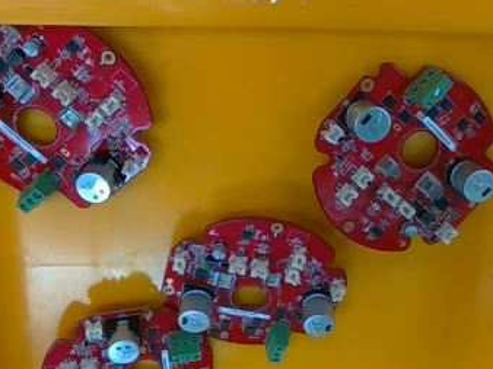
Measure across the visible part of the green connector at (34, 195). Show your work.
True size ≈ 2.1 cm
Opposite edges: (21, 209), (55, 175)
Size in pixels = √((55 - 21)² + (209 - 175)²) = 48 px
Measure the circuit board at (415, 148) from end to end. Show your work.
True size ≈ 9.0 cm
Opposite edges: (343, 232), (468, 88)
Size in pixels = √((468 - 343)² + (232 - 88)²) = 191 px
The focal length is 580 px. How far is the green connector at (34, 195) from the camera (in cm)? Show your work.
Distance = focal length × true size / size in pixels = 580 × 2.1 / 48 = 25.4 cm
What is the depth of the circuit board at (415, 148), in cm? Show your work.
Distance = focal length × true size / size in pixels = 580 × 9.0 / 191 = 27.3 cm
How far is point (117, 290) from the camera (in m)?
0.301
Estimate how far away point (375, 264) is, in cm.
30.5
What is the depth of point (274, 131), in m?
0.270
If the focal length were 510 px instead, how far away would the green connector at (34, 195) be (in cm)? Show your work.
Distance = focal length × true size / size in pixels = 510 × 2.1 / 48 = 22.3 cm
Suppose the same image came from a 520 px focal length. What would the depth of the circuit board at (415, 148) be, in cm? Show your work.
Distance = focal length × true size / size in pixels = 520 × 9.0 / 191 = 24.5 cm
